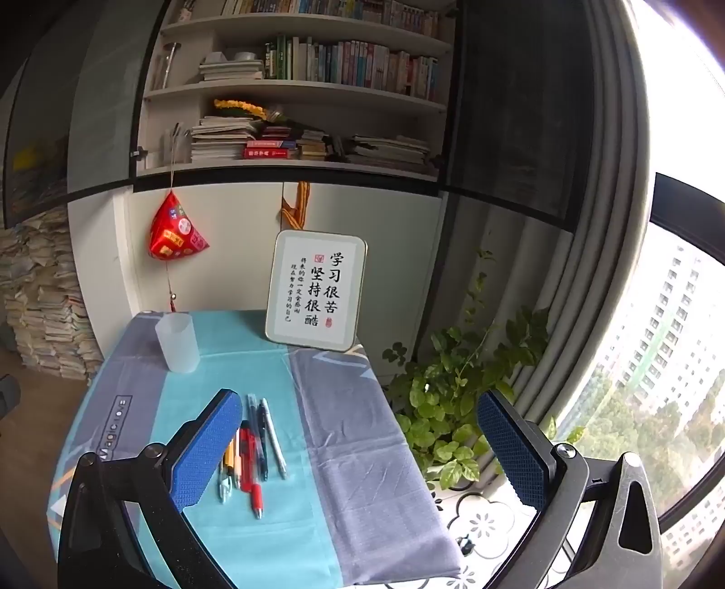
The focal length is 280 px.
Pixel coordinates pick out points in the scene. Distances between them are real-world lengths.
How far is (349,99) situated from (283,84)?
248 mm

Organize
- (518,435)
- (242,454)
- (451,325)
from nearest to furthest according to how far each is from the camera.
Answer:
(518,435) < (242,454) < (451,325)

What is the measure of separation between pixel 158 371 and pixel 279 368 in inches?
10.00

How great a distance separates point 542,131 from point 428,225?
518 millimetres

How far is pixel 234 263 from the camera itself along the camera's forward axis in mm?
814

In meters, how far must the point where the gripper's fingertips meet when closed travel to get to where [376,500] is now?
0.277

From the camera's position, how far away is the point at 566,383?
51.9 centimetres

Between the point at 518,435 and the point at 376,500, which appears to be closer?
the point at 518,435

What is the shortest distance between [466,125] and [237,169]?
729 mm

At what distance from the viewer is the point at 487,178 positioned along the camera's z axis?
0.671m

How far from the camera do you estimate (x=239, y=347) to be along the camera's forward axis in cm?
54.7

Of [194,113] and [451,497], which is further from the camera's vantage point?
[451,497]

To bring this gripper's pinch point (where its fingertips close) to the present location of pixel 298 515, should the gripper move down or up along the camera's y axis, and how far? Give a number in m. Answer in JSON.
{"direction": "down", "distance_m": 0.219}

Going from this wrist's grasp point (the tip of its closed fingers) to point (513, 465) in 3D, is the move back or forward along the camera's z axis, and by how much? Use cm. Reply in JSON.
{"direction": "back", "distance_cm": 5.7}

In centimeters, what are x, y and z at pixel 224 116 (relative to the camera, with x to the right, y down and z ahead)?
(-44.5, -63.6, 67.6)

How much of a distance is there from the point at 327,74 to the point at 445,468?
1207mm

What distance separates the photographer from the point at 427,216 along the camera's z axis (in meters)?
0.903

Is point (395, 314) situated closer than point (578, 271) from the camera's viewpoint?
No

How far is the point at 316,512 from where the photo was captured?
281 mm

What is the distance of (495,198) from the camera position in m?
0.645

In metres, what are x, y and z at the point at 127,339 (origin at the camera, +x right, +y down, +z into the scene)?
(-0.549, 0.071, 0.485)

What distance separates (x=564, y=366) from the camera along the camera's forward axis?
0.527 meters

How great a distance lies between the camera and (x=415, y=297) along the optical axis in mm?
1058

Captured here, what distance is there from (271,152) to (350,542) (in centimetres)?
90.3

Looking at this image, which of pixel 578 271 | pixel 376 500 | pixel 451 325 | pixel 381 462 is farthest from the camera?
pixel 451 325

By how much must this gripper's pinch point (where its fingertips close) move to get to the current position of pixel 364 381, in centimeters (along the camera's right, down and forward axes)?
(0.8, 9.9, 38.6)

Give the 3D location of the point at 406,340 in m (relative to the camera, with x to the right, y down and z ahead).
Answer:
(0.194, 0.129, 1.152)
